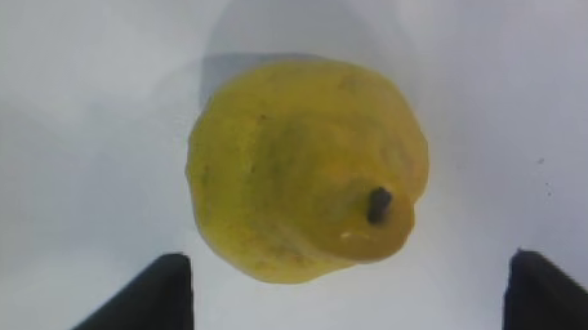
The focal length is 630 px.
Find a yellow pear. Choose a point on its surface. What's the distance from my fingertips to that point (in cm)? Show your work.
Where the fingertips would meet: pixel (350, 298), depth ≈ 12.0 cm
Yellow pear: pixel (307, 170), depth ≈ 15.1 cm
Ahead = object depth - fingertip depth = 15.1 - 12.0 = 3.1 cm
Right of the fingertips ≈ -1.0 cm
Down from the fingertips ≈ -2.2 cm
Straight-line distance = sqrt(ahead^2 + right^2 + down^2) = sqrt(3.1^2 + (-1.0)^2 + (-2.2)^2) = 3.9 cm
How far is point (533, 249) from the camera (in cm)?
24.5
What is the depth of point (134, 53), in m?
0.214
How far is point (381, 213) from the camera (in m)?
0.143
